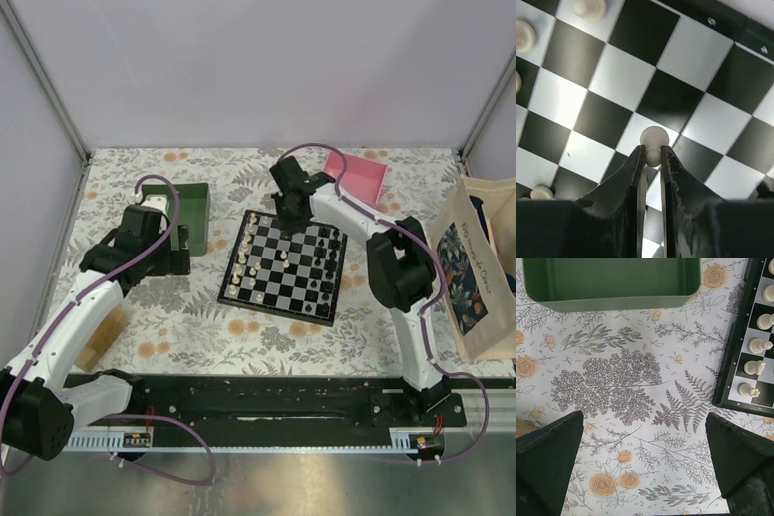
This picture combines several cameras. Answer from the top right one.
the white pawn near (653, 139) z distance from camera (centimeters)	14.9
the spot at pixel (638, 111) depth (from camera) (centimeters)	17.4
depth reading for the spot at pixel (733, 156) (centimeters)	18.0
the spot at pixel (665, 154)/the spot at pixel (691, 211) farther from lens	spot at pixel (665, 154)
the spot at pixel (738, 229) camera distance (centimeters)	3.5
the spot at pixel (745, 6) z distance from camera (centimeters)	15.5
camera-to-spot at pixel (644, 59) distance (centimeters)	16.0
